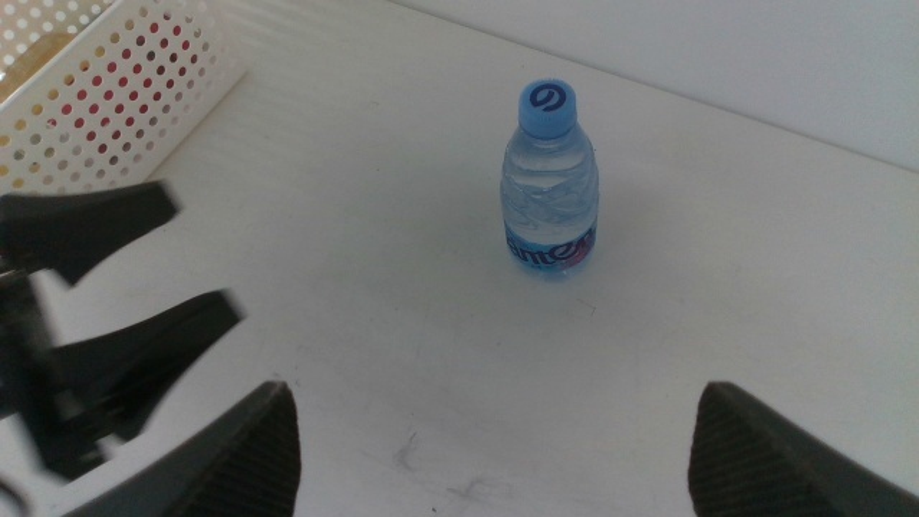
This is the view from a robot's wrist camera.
**Where does the bottle at (550, 178) sit, left or right, with respect to the gripper?**
right

**Looking at this photo, what's the depth of the bottle at (550, 178)? Report lengths in cm.**
39.3

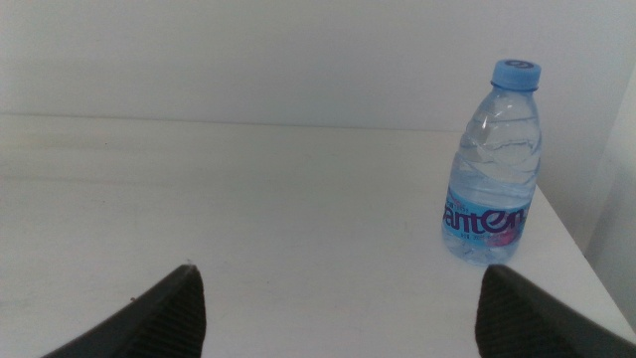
**Where does the bottle at (495, 162) sit, left or right, with respect to the gripper?**
right

**Looking at this photo, what's the depth of the bottle at (495, 162)? Report lengths in cm.**
34.5

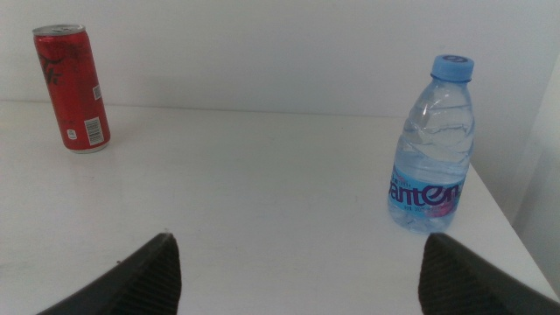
**Where does the red can at (63, 46) sit, left or right, with respect to the gripper?**
left

**Looking at this photo, what's the depth of the bottle at (434, 145)? Report lengths in cm.**
34.7

